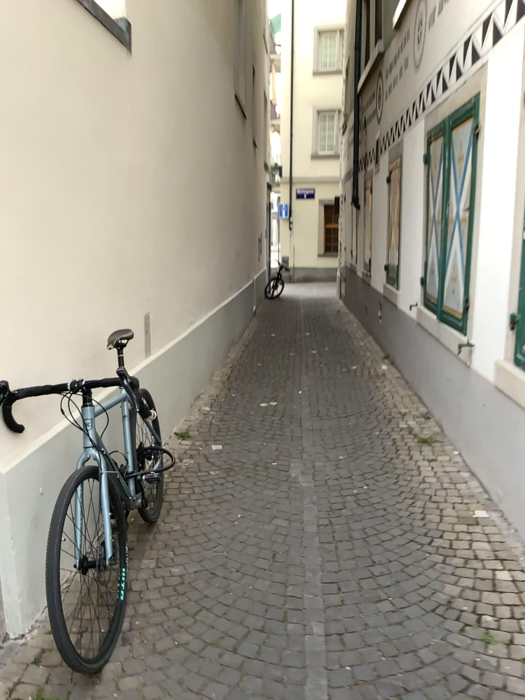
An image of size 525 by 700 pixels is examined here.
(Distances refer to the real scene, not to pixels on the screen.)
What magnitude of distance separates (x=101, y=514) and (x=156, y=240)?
229cm

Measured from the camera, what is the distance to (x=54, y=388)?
2.15 meters

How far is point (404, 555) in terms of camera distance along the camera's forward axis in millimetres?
2771

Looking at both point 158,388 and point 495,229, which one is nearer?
point 495,229

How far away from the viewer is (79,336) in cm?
272

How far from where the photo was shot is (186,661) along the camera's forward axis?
207cm

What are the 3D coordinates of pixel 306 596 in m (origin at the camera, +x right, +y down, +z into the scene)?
(0.18, 1.06, 2.48)

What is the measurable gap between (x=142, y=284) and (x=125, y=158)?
0.76 metres

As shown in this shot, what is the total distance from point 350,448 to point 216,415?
1.27 meters

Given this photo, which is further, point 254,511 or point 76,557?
point 254,511

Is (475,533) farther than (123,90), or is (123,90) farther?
(123,90)

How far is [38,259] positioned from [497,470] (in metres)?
2.56

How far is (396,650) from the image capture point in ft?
7.01

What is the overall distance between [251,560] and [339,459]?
1424mm

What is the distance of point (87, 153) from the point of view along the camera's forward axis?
2.80 m

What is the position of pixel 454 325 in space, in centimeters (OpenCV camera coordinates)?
(142, -17, 434)

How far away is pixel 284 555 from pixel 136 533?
2.44ft

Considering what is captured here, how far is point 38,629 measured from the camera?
2162 mm

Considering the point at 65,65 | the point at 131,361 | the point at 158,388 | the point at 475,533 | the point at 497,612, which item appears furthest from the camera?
the point at 158,388

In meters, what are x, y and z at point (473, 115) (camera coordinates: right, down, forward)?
(1.35, -1.50, 3.74)

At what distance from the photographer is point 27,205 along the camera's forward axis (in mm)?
2217

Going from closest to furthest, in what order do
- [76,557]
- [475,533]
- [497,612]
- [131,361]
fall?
[76,557], [497,612], [475,533], [131,361]

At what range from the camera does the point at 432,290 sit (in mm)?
4770
